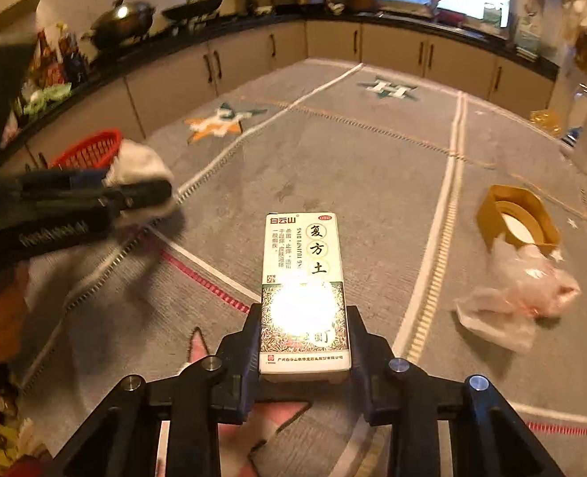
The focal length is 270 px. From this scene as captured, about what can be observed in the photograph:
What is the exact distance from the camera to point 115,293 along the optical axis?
0.160 m

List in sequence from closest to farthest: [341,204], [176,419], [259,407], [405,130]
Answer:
[176,419] < [259,407] < [341,204] < [405,130]

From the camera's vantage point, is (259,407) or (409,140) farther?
(409,140)

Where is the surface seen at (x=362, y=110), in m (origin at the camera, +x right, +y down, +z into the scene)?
(0.087, -0.165, 0.315)

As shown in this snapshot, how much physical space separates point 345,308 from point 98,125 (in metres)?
0.942

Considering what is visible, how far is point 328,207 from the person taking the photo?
0.202 meters

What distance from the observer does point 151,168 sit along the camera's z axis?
16.1 centimetres

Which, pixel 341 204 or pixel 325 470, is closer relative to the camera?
pixel 325 470

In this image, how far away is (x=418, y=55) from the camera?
1.064 m

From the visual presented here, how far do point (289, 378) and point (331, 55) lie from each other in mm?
1689

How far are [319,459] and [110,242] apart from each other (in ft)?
0.702

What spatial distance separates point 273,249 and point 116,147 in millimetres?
304

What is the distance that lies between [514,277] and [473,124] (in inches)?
12.07

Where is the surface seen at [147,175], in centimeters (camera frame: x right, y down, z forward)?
(-9.8, -4.2, 16.0)

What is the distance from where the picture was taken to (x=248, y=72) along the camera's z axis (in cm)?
111.8

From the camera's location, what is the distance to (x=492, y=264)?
0.120 meters

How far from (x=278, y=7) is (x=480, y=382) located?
1870 millimetres

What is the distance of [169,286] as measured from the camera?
16.3 centimetres

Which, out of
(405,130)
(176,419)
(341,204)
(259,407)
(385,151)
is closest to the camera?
(176,419)

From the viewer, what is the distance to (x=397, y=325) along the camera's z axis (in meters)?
0.140

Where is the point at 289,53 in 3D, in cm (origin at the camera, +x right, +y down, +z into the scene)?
(-3.0, -104.1, 128.1)

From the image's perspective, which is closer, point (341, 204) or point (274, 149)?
point (341, 204)

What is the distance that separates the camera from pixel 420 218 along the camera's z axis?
0.627 ft
